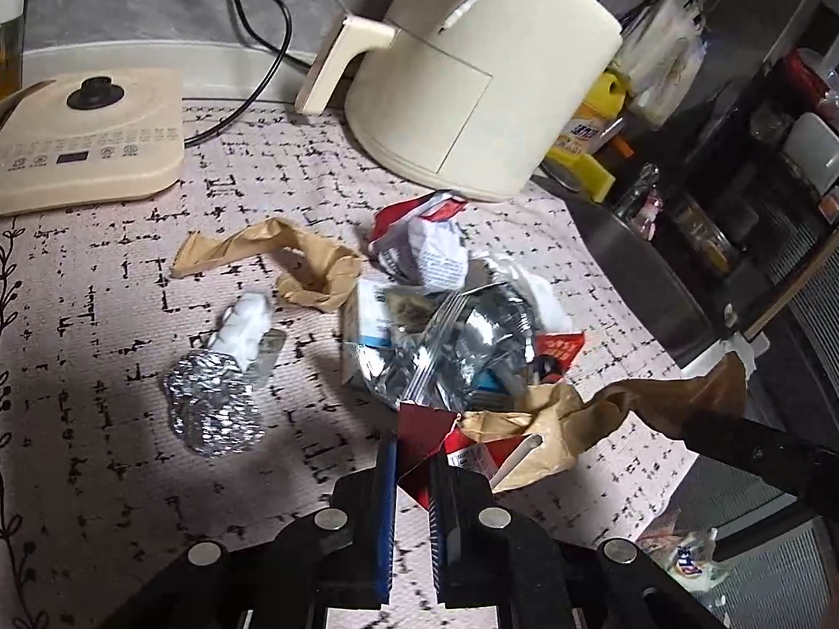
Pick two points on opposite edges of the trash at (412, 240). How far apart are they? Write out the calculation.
Real size: about 6.2 cm
Edges: (371, 240), (462, 240)
Size in the image = 462 - 371 = 91 px
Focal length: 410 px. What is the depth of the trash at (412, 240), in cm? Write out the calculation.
Distance = focal length * real size / size in the image = 410 * 6.2 / 91 = 27.9 cm
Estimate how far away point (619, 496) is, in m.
0.253
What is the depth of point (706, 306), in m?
0.613
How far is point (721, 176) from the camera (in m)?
0.713
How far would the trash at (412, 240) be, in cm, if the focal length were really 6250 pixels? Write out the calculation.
Distance = focal length * real size / size in the image = 6250 * 6.2 / 91 = 425.8 cm
